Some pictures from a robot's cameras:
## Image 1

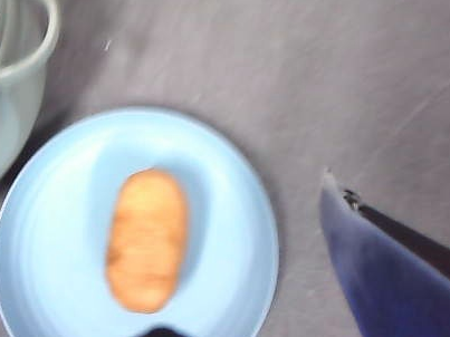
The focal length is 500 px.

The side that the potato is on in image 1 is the left.
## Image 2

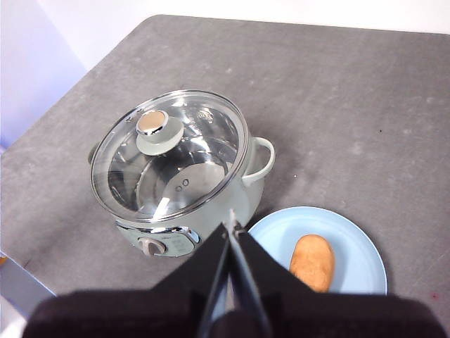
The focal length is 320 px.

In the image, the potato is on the right.
